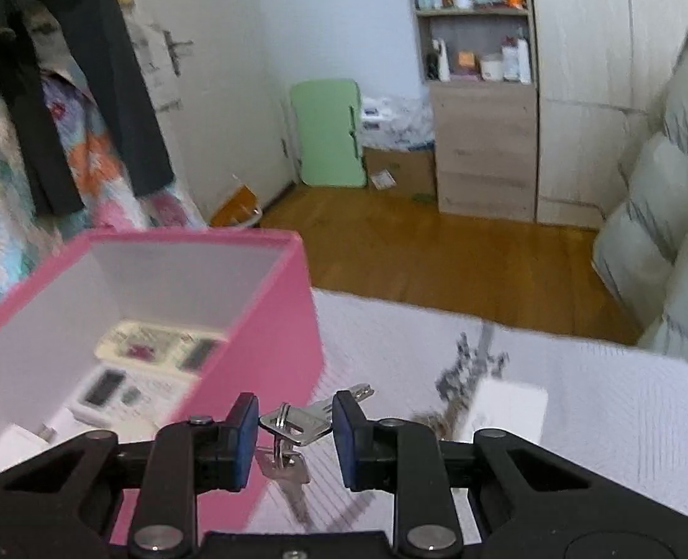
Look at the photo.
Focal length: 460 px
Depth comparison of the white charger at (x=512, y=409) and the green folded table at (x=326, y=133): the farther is the green folded table.
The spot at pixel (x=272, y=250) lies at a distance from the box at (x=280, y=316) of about 53 mm.
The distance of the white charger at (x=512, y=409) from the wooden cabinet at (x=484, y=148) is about 1792 mm.
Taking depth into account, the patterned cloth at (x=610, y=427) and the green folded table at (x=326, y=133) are 2334 mm apart.
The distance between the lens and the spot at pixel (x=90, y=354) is 360 mm.
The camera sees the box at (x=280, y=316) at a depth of 263 mm.
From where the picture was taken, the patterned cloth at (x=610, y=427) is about 259 mm away.
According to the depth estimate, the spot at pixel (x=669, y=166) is 690 mm from the camera.
